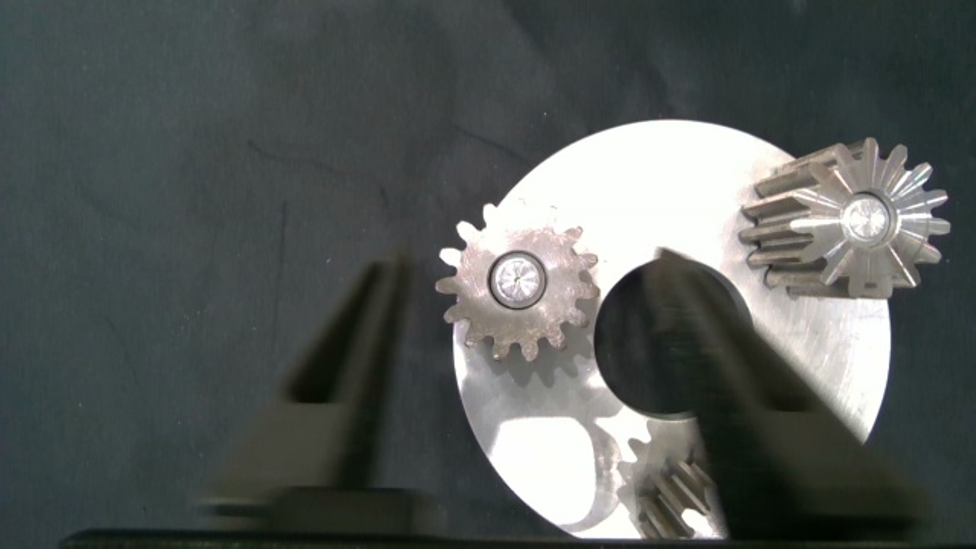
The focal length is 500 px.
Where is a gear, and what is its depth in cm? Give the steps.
Location: (516, 284)
Endpoints: (493, 356), (535, 226)
Apparent span = sqrt((535 - 493)^2 + (356 - 226)^2) = 137 px
True span: about 3.4 cm
Depth = focal length * true span / apparent span = 500 * 3.4 / 137 = 12.4 cm
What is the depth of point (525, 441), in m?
0.155
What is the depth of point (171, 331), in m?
0.161
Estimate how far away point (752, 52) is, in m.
0.165
